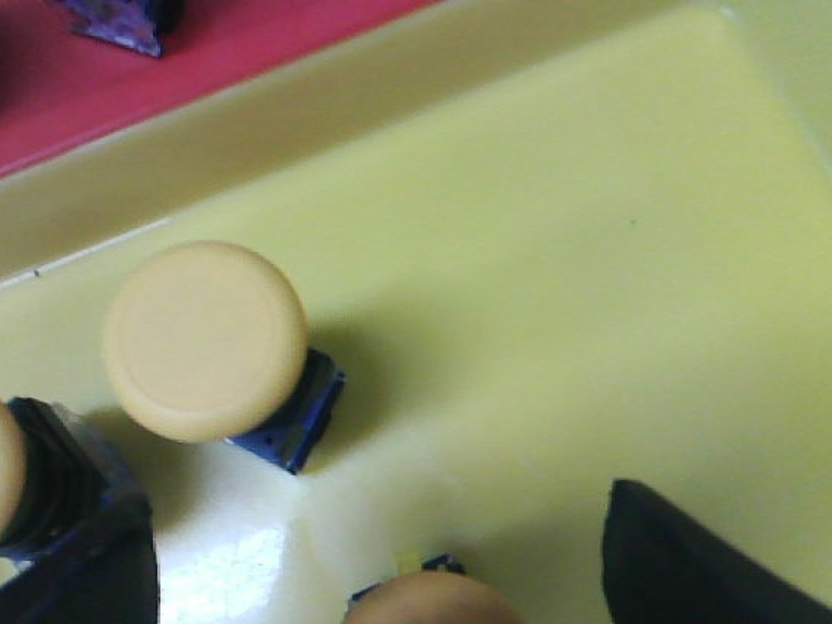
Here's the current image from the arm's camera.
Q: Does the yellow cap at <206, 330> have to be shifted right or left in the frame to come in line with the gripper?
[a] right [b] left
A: a
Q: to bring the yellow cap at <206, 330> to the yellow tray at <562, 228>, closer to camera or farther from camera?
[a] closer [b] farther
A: b
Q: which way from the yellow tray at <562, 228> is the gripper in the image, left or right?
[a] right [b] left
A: b
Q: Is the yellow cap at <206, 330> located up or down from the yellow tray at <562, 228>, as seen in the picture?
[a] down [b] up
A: a
